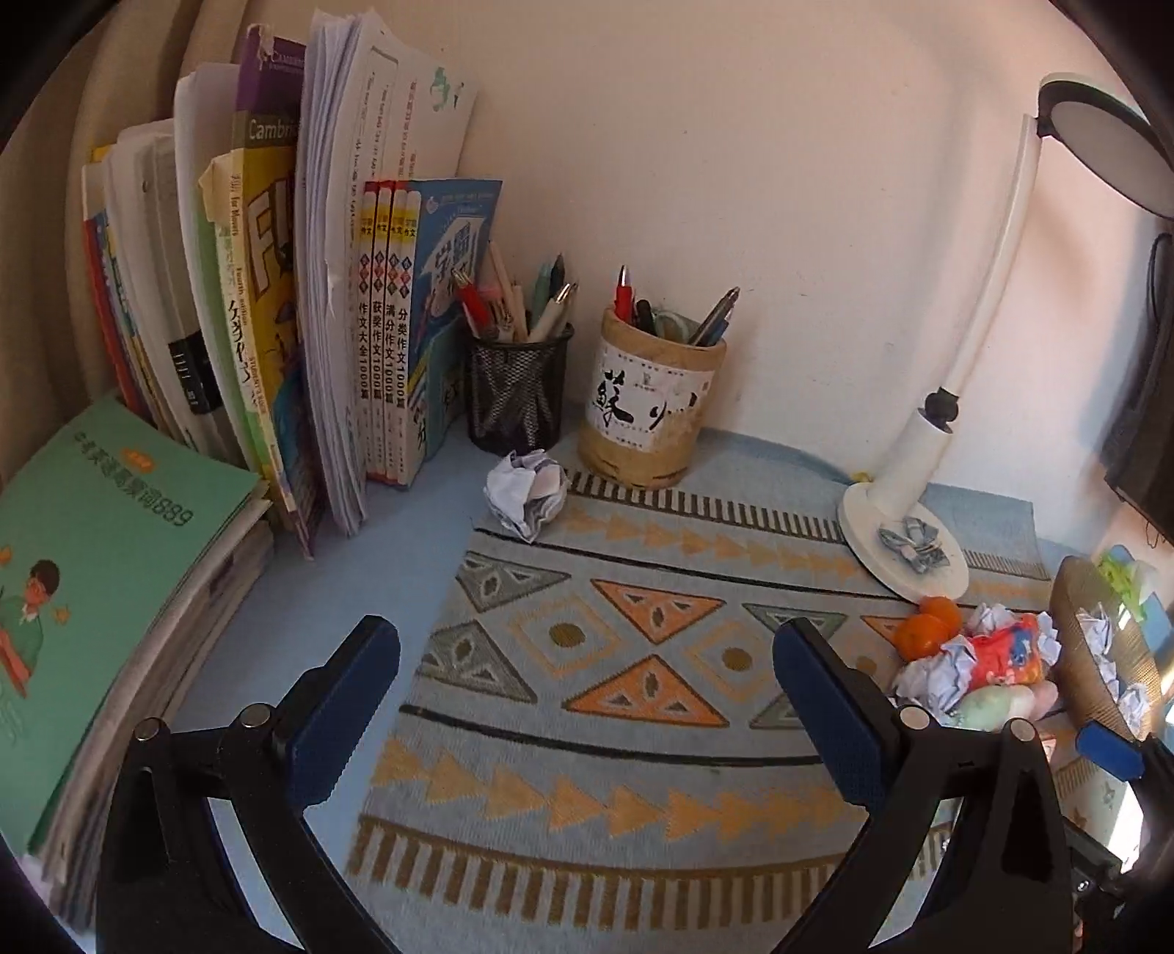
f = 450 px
120 mm of clearance, enough for the brown pen holder at pixel (650,385)?
Yep
How far away from the viewer does the brown pen holder at pixel (650,385) sit? Tell me briefly.
From the lens, the brown pen holder at pixel (650,385) is about 303 mm away.
